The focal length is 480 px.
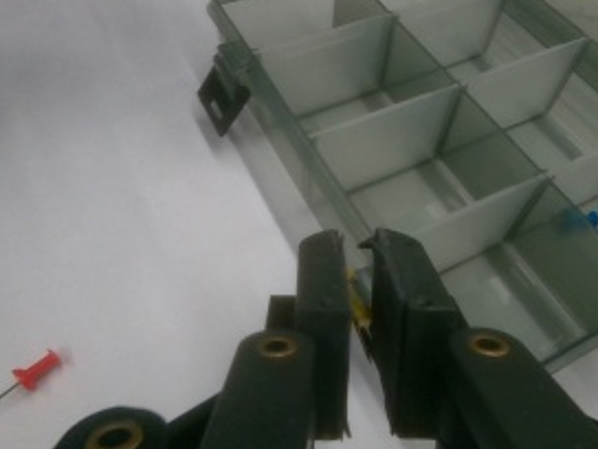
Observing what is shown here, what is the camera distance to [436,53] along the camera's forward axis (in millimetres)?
231

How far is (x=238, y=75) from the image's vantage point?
193 millimetres

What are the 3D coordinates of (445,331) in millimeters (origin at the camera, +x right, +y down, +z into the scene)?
(23, 16, 73)

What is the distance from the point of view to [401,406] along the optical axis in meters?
0.077

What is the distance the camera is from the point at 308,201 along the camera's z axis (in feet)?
0.626

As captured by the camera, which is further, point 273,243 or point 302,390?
point 273,243

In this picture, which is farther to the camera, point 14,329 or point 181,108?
point 181,108

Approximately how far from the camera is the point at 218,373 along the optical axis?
16.3 cm

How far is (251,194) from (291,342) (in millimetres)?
138

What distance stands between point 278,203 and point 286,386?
0.468 feet

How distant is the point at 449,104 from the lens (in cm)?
18.1

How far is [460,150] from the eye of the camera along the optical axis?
0.192 m

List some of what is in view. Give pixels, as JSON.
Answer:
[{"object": "yellow pushpin", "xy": [357, 302]}]

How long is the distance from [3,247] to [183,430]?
164 millimetres

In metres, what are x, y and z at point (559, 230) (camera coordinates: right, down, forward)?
(0.087, 0.002, 0.156)

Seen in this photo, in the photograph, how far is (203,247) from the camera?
19.0cm

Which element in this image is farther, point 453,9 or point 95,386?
point 453,9

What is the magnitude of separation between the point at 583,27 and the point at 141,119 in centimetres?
23.7
